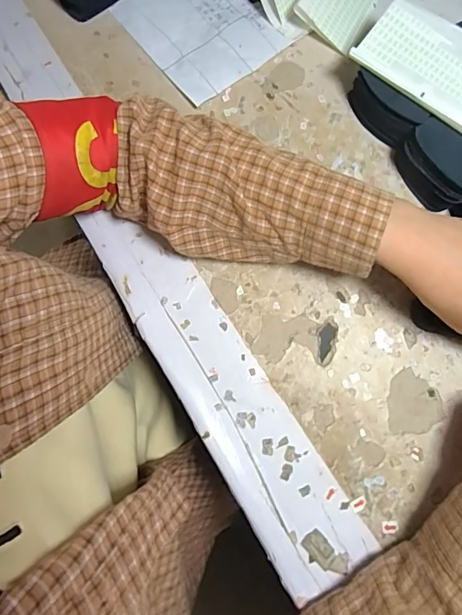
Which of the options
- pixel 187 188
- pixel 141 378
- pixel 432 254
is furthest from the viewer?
pixel 141 378

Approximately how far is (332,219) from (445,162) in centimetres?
11.8

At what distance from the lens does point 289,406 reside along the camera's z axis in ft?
1.126

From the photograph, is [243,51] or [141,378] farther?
[141,378]

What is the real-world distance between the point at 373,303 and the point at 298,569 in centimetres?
18.4

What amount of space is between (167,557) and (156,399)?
0.483 ft

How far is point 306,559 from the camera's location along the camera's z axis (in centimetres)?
33.5

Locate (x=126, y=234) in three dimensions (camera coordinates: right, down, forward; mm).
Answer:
(-84, -65, 357)

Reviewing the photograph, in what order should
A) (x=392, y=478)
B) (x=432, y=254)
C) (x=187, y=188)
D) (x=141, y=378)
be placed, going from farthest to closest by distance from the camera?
(x=141, y=378)
(x=392, y=478)
(x=187, y=188)
(x=432, y=254)

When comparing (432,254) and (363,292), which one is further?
(363,292)

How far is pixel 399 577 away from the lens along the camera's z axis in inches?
11.64

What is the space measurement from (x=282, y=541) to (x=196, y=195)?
0.785 ft

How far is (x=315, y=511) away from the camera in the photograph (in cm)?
33.7

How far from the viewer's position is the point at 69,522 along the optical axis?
24.8 centimetres

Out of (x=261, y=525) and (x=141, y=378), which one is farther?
(x=141, y=378)

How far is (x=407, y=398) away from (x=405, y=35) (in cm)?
28.0

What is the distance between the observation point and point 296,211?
274 mm

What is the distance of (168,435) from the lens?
45.6 cm

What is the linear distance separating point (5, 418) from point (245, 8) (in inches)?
15.25

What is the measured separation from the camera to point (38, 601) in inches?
8.00

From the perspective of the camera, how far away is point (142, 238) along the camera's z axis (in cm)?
35.7

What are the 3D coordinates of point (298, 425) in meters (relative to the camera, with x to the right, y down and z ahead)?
(0.050, 0.077, 0.342)

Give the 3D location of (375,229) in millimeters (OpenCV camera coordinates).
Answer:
(89, -51, 258)
